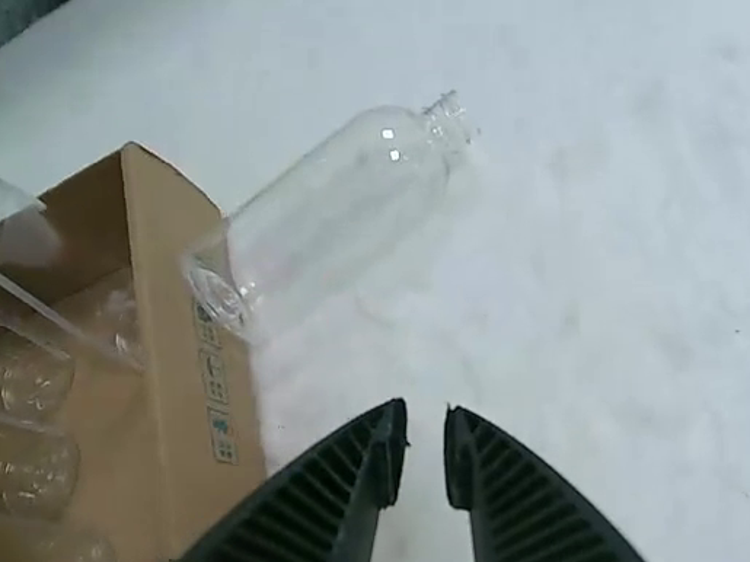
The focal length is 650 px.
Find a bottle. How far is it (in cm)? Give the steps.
Position in the image: (363, 190)
Edge pixels: (210, 313), (463, 114)
Size in pixels = sqrt((463 - 210)**2 + (313 - 114)**2) = 322 px
Physical size ~ 12.8 cm
Depth = focal length * physical size / size in pixels = 650 * 12.8 / 322 = 25.8 cm
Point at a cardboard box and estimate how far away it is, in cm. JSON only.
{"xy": [166, 436], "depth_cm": 20.1}
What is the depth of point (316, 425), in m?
0.242
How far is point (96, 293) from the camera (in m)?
0.299
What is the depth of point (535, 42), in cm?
26.7
